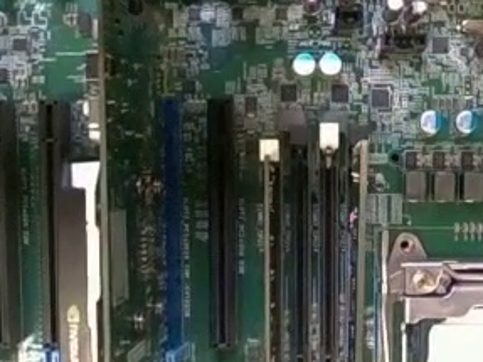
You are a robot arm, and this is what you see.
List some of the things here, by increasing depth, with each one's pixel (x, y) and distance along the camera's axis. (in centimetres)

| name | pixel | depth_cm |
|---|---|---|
| black PCIe slot | [54, 118] | 23.4 |
| black RAM slot | [221, 130] | 24.0 |

